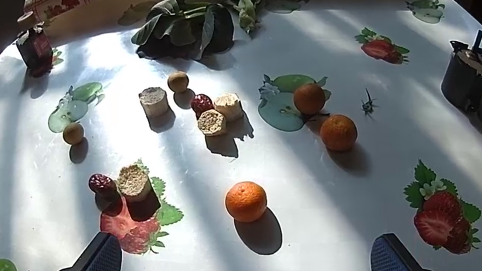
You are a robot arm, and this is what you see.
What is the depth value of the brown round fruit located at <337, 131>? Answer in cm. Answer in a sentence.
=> The z-distance from the camera to the brown round fruit located at <337, 131> is 25.9 cm.
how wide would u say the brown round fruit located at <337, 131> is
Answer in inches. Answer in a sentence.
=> A grasp on the brown round fruit located at <337, 131> requires a jaw opening of about 1.3 in.
